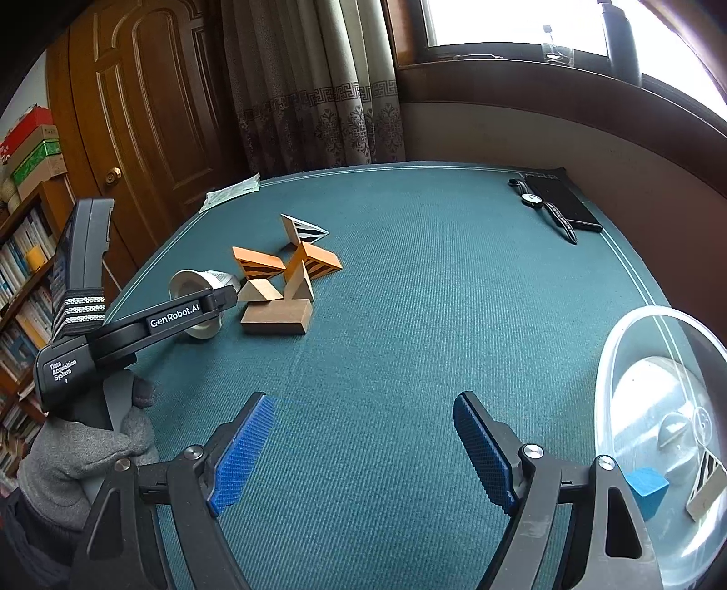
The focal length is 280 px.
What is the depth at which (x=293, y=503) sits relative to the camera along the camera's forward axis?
0.443ft

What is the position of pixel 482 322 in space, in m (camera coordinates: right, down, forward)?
(0.091, 0.002, 0.203)

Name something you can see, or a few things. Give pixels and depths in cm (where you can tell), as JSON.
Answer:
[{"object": "clear plastic bowl", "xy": [636, 345]}, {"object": "blue block", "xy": [648, 490]}, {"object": "wristwatch", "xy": [531, 199], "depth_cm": 31.7}]

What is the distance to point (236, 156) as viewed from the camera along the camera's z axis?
3.055 feet

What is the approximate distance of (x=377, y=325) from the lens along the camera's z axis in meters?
0.219

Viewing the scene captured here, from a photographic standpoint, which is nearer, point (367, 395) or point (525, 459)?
point (525, 459)

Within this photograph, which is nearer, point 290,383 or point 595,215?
point 290,383

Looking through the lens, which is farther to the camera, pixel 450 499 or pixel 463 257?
pixel 463 257

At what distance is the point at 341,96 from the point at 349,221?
528 mm

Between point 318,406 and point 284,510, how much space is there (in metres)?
0.073

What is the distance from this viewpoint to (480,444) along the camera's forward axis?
84 mm

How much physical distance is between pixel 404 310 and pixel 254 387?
13.2 cm

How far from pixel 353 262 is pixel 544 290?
18.8 centimetres

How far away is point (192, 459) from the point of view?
6.6 cm

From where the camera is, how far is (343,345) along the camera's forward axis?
21.0cm

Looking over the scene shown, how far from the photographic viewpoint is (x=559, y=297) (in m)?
0.205

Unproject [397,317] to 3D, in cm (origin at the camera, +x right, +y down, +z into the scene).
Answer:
(2.6, -0.1, 22.0)

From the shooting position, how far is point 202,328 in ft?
0.746
